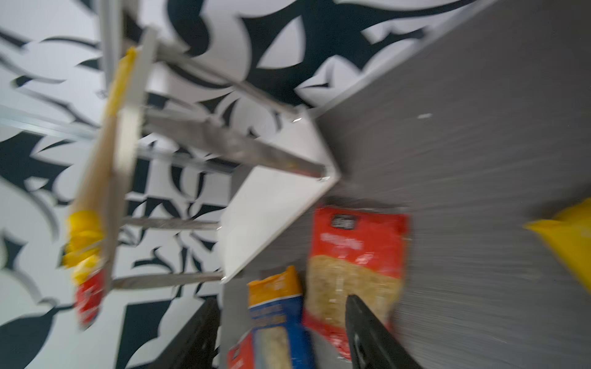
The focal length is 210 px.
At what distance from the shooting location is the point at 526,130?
0.22 meters

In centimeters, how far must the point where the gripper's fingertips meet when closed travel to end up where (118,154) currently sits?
22.9

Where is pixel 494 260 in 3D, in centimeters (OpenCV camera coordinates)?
(22.9, 7.6, 22.7)

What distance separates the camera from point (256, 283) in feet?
1.76

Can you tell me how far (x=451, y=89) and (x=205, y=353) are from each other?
37.9cm

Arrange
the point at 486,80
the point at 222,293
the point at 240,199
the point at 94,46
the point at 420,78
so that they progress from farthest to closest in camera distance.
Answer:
the point at 222,293 > the point at 240,199 > the point at 94,46 > the point at 420,78 > the point at 486,80

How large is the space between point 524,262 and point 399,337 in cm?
16.8

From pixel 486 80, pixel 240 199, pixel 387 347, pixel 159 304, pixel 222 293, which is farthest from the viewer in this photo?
pixel 222 293

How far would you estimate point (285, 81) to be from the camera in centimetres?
46.2

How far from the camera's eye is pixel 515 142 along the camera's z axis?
0.23 m

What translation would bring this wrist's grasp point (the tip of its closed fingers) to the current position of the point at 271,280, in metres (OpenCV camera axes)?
(-0.034, 0.155, 0.392)

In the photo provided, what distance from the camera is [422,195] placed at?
0.962 ft

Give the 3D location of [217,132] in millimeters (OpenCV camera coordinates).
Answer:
(-82, -61, 251)

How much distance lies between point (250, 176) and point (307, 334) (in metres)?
0.38

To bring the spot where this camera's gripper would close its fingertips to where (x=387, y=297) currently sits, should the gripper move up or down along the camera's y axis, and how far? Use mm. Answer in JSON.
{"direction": "down", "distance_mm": 89}

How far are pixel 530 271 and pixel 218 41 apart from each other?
0.52 metres

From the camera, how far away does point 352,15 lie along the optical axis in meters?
0.33

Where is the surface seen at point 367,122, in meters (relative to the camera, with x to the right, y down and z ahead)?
(0.153, -0.111, 0.386)

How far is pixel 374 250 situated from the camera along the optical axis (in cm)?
29.3

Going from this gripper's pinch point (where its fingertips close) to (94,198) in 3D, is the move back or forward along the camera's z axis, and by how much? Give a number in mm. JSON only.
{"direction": "forward", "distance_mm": 110}

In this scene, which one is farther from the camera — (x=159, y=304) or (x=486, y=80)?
(x=159, y=304)

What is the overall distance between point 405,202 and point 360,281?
129 millimetres

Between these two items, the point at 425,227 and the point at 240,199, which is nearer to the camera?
the point at 425,227

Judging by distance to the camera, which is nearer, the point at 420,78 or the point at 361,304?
the point at 361,304

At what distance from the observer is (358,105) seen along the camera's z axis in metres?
0.41

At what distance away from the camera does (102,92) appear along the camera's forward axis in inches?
19.18

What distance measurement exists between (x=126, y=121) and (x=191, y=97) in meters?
0.36
